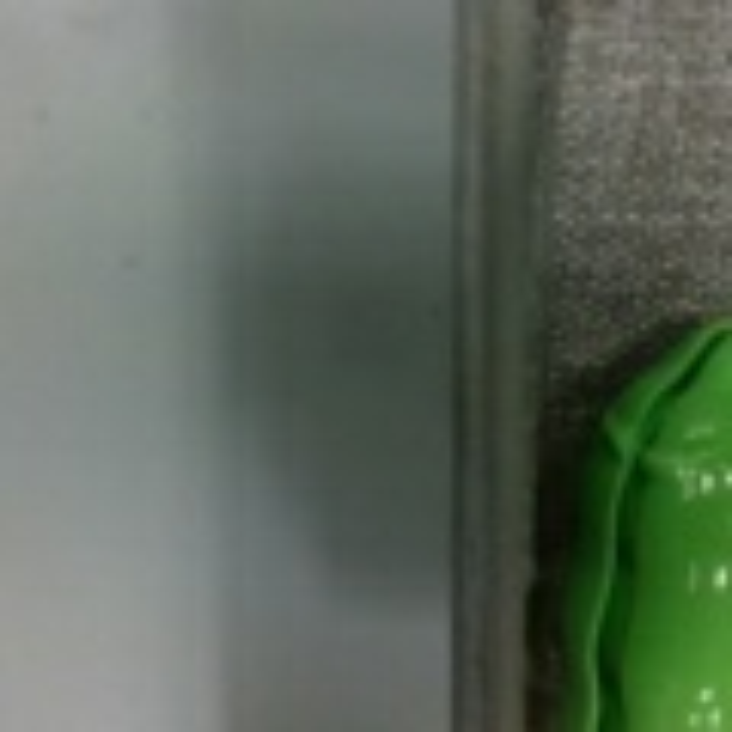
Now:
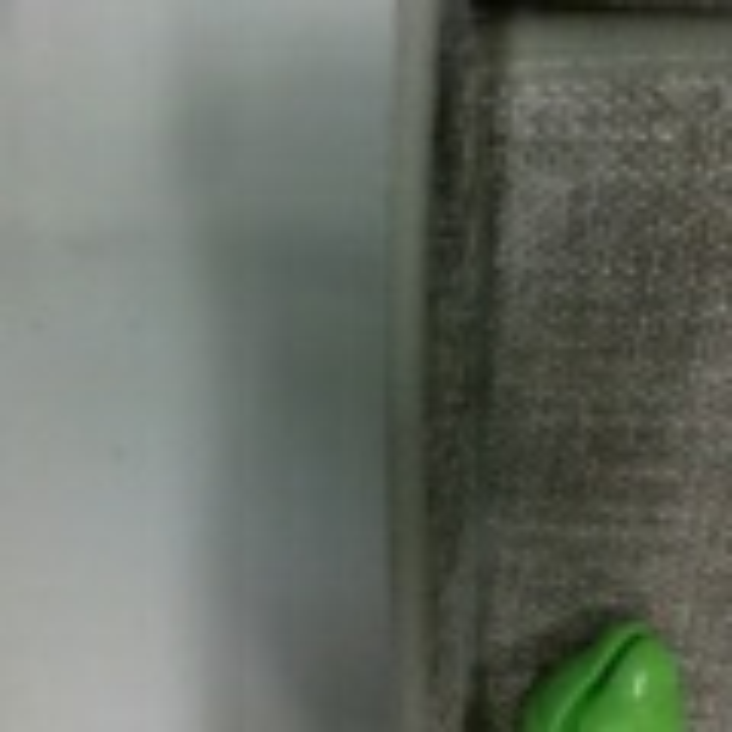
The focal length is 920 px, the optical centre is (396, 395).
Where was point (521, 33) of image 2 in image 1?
out of view
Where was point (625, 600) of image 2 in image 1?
[710, 304]
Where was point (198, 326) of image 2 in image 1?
[216, 116]
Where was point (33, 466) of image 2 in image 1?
[40, 279]
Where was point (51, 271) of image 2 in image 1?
[56, 53]
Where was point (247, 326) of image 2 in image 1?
[268, 116]
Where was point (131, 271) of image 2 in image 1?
[142, 51]
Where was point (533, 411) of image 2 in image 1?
[613, 73]
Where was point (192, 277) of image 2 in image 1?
[208, 58]
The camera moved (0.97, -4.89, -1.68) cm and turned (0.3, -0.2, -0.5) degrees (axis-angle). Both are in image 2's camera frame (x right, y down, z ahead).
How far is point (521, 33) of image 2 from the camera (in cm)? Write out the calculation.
Same point in image 1: out of view, so can't triangulate
Depth by eye: about 13.5 cm
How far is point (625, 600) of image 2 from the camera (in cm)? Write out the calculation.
Same point in image 1: (710, 304)
Lens distortion: small
Without the rotation = (710, 304) rotated by (-0.3, 0.2, 0.5) degrees = (714, 312)
Shift in y = 312 - 600 = -288 px
Pixels from centre = 312 - 395 = -83 px
Depth = (focal length * move down - pixels from centre * move ahead) / shift = (920 * (-4.89) - (-83) * (-1.68)) / (-288) = (-4498.8 - 139.44) / (-288) = -4638.24 / (-288) = 16.1 cm
